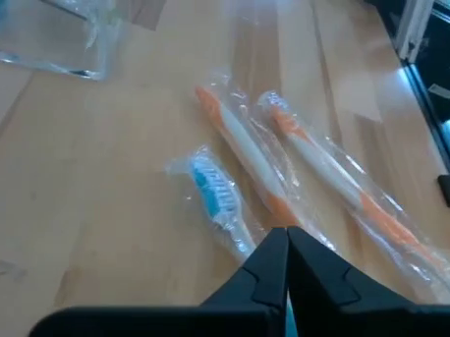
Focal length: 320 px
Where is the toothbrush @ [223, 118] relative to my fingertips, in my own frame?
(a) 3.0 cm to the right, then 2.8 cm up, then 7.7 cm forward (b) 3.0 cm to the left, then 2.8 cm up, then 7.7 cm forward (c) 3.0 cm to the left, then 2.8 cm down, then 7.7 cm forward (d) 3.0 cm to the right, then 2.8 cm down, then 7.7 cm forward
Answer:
b
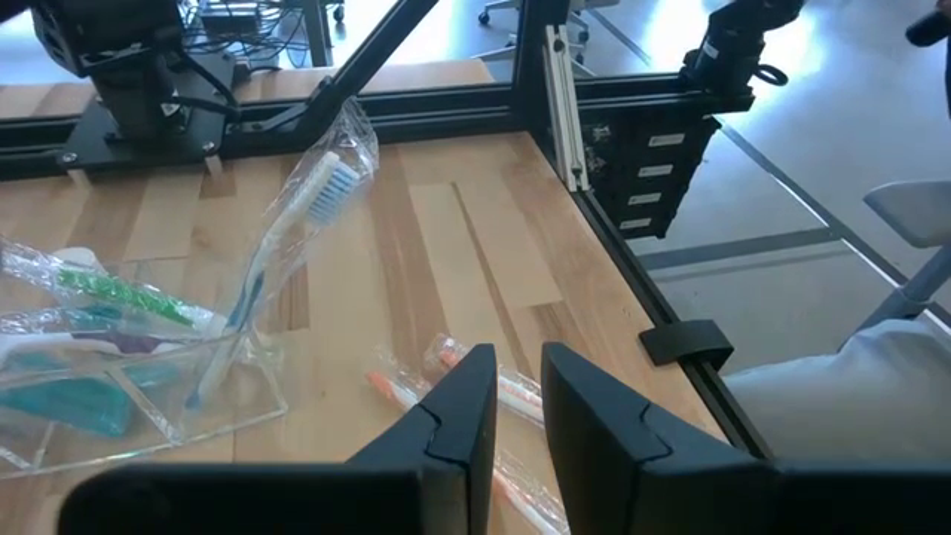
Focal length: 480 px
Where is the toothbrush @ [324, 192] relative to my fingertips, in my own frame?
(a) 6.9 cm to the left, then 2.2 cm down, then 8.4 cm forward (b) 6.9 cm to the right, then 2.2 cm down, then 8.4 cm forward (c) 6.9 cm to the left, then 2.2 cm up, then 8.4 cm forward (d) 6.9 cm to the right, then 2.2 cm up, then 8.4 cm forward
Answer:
c
